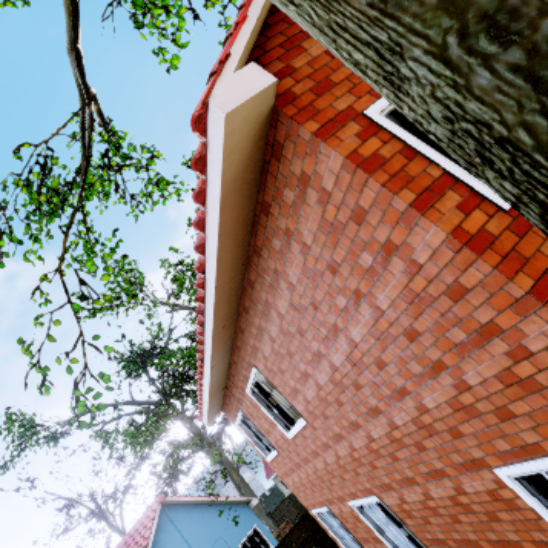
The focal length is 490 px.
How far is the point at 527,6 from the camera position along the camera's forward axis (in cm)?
114

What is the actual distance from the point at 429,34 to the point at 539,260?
313cm

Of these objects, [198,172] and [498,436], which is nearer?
[198,172]

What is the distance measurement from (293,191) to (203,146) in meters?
1.10

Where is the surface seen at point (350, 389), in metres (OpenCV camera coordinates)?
(0.99, 1.52, 7.17)

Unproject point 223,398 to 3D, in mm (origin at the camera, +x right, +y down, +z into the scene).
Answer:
(-1525, 3420, 14254)

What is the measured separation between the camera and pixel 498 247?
3920 mm

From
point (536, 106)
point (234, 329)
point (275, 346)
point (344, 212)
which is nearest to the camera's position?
point (536, 106)

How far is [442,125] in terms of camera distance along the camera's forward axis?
1395 millimetres

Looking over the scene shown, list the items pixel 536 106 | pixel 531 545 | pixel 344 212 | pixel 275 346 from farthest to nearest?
1. pixel 275 346
2. pixel 531 545
3. pixel 344 212
4. pixel 536 106

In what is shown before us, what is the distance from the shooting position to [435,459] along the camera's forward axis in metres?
6.65

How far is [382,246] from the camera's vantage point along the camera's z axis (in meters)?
4.57

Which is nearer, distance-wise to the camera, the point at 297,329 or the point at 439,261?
the point at 439,261

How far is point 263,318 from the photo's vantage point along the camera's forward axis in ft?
26.1

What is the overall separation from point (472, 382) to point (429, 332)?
0.59m

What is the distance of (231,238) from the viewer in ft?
19.3

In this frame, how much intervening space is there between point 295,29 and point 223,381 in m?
9.18

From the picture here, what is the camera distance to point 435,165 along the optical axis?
166 inches

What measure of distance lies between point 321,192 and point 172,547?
2379 centimetres

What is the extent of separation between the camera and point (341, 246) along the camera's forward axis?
503cm

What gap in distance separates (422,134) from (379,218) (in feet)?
2.96

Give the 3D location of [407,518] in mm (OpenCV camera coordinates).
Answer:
(2069, 3882, 8860)

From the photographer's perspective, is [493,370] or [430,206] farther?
[493,370]
